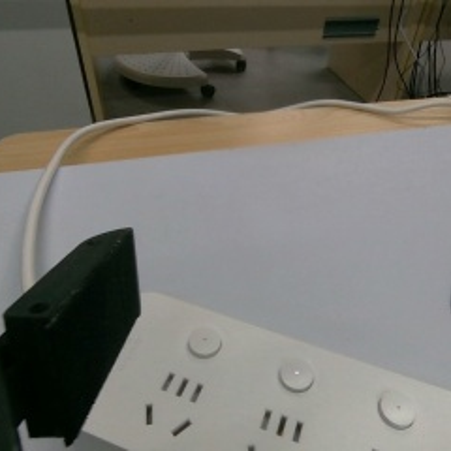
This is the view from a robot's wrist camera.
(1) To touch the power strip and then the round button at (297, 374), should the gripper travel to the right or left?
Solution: right
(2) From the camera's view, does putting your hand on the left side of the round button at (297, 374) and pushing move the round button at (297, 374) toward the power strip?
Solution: no
